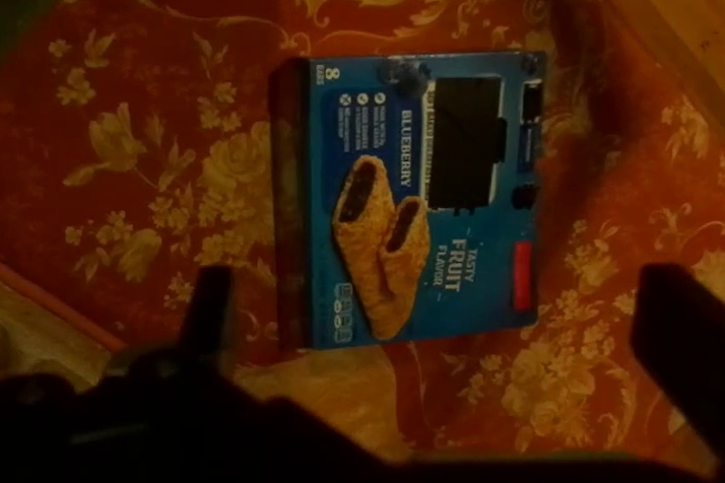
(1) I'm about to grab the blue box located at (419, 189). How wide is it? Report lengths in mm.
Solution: 166mm
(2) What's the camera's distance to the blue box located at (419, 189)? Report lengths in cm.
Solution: 52.3cm
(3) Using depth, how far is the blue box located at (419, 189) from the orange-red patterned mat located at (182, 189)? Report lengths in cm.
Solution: 16.6cm
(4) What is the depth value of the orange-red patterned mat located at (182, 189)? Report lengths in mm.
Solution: 520mm
